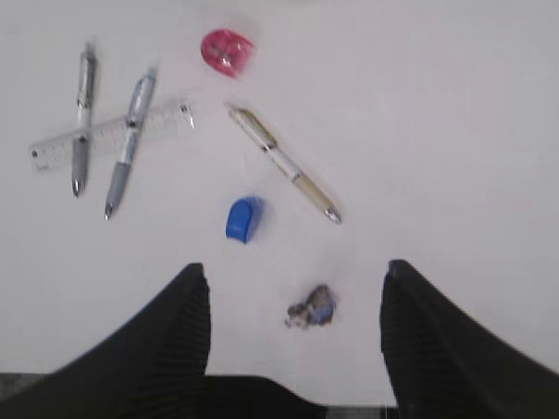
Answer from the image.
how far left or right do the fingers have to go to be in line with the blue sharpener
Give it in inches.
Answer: Roughly 1.3 inches to the left.
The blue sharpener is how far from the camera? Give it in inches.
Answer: It's roughly 14.2 inches from the lens.
